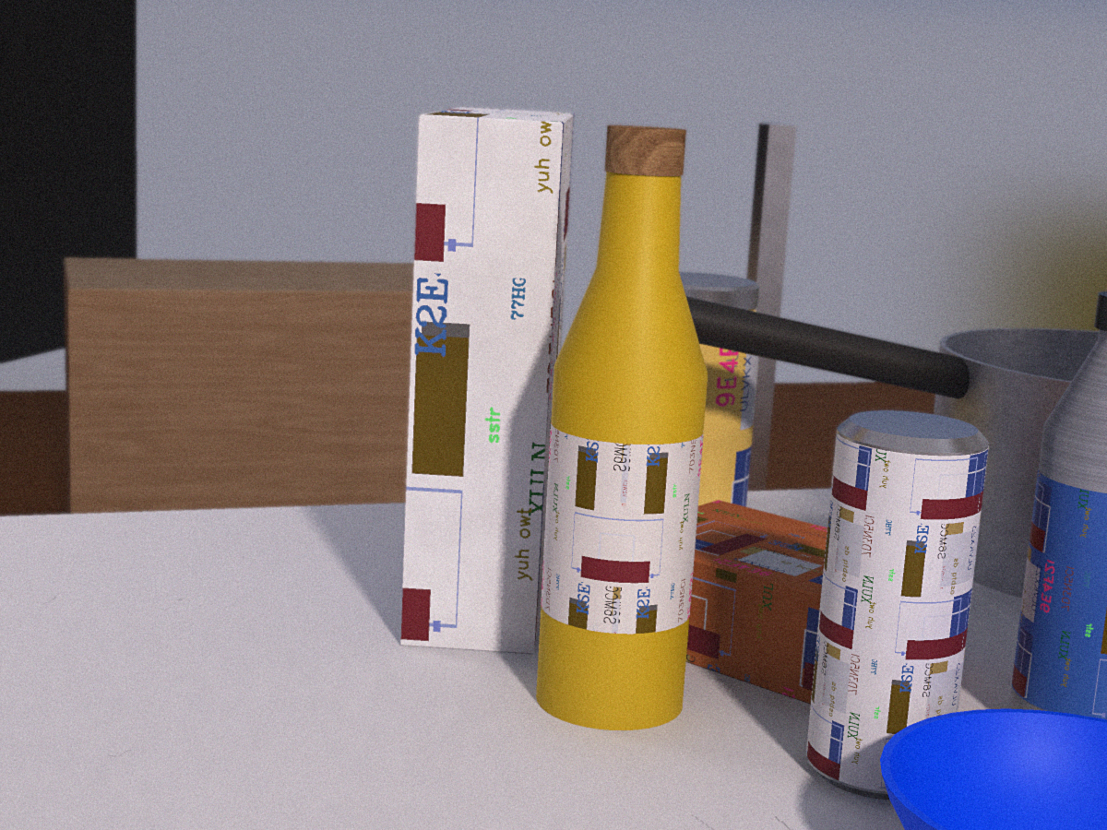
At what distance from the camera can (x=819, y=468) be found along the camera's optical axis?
4.493 metres

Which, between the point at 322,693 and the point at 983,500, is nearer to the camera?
the point at 322,693

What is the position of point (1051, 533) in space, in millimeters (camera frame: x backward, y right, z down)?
(-609, 193, 46)

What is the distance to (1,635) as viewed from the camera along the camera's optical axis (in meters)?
0.676

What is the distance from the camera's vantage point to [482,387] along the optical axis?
0.663 metres

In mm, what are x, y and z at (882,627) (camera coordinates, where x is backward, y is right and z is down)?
(-549, 115, 74)

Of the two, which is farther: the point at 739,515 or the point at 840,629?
the point at 739,515

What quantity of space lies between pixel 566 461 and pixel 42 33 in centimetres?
521.6

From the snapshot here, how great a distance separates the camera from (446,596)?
683 millimetres

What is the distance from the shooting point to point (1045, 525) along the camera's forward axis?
0.612 m

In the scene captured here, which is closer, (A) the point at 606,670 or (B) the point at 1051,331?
(A) the point at 606,670

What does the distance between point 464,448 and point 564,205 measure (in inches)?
5.15

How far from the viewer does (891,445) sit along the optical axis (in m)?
0.538

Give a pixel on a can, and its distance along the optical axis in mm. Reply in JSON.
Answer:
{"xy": [893, 586], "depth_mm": 545}

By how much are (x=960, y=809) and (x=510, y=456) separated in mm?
238

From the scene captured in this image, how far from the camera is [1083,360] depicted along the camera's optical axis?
946mm

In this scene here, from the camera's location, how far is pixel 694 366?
596 millimetres

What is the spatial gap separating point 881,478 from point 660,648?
0.400 ft
